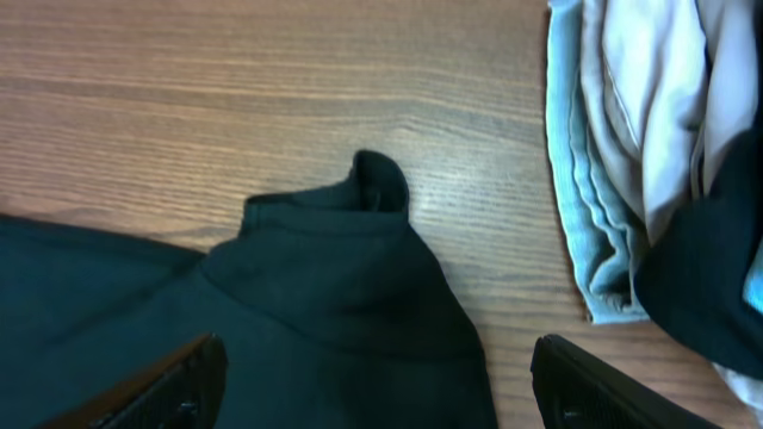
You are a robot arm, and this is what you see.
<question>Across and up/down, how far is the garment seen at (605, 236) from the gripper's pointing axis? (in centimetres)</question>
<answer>To center the garment seen at (605, 236) on the tool axis, the gripper moves 12.6 cm right and 3.0 cm down.</answer>
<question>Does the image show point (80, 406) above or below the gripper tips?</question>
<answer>Point (80, 406) appears below the gripper tips in the image.</answer>
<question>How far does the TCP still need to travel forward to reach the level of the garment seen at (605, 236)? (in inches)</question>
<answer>4.7 in ahead.</answer>
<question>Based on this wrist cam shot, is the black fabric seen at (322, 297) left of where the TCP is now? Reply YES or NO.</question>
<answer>YES.</answer>
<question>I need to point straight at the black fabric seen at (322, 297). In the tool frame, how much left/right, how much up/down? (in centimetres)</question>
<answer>The alignment correction needed for the black fabric seen at (322, 297) in the gripper's own frame is 3.5 cm left and 7.5 cm down.</answer>
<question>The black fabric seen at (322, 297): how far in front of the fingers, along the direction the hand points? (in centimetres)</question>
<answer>Approximately 12.3 cm.</answer>
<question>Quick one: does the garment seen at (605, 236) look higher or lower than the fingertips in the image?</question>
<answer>In the image, the garment seen at (605, 236) appears higher than the fingertips.</answer>
